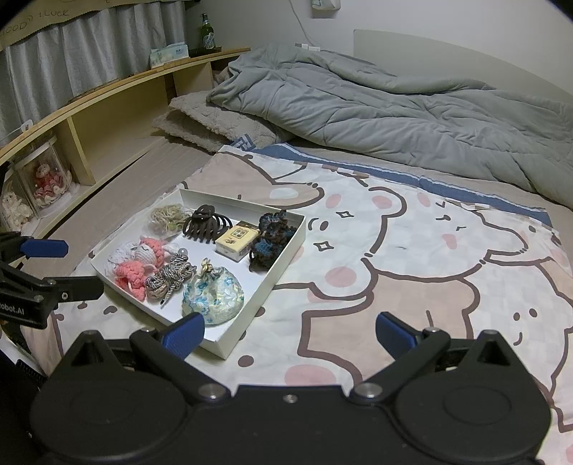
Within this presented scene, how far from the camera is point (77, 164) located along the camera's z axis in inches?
24.43

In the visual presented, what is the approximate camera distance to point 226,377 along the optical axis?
0.983ft

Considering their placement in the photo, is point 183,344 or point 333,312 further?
point 333,312

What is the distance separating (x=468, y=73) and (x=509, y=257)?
3.072 ft

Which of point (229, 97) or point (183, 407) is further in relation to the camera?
point (229, 97)

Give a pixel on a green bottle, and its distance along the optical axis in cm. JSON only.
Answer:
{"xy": [207, 35], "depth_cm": 102.6}

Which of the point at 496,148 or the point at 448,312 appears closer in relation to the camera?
the point at 448,312

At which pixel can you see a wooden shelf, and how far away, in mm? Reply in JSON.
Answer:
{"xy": [119, 107], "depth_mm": 831}

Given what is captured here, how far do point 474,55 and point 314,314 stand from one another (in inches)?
49.51

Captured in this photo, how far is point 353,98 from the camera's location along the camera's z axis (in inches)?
31.17

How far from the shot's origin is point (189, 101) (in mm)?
774

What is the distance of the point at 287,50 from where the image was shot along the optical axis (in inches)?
34.45

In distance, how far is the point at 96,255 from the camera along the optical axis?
1.310 ft

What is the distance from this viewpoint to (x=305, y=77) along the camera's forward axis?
0.829 m

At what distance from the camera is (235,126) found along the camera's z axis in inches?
30.34

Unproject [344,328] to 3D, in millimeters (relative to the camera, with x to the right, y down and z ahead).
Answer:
(70, 107, 342)

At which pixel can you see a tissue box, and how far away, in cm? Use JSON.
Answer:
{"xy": [169, 55], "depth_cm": 84.5}

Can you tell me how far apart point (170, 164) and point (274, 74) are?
0.458 m

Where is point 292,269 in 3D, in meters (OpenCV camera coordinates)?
(0.000, 0.035, 0.428)

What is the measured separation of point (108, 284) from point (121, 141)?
0.837 meters
